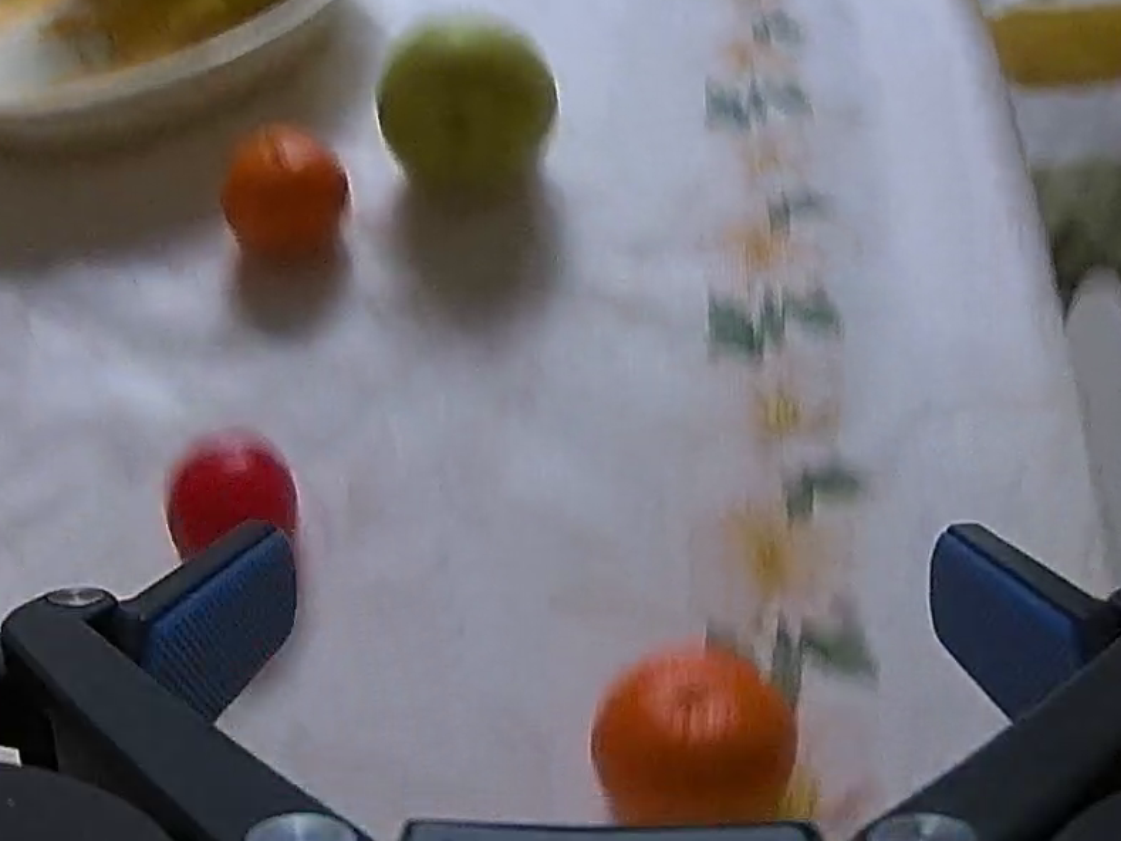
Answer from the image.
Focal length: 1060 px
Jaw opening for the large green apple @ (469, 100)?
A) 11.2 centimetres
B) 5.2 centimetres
B)
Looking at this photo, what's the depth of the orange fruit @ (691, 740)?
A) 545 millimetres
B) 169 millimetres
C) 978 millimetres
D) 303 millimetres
B)
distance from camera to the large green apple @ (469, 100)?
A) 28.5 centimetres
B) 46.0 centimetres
A)
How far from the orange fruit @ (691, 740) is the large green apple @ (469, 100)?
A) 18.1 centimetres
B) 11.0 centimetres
A)
